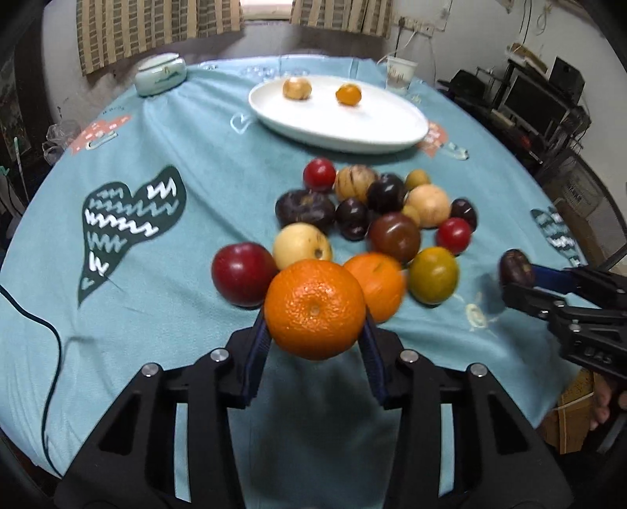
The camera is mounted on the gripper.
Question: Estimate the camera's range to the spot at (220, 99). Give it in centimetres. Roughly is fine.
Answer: Depth: 34cm.

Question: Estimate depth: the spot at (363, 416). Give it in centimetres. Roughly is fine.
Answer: The spot at (363, 416) sits about 11cm away.

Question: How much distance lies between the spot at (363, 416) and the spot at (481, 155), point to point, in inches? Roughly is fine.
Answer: It comes to 16in.

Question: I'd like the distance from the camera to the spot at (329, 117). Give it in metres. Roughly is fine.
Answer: Depth: 0.31m.

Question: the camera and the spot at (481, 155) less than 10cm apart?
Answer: no

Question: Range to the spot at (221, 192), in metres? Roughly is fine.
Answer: Close to 0.21m.

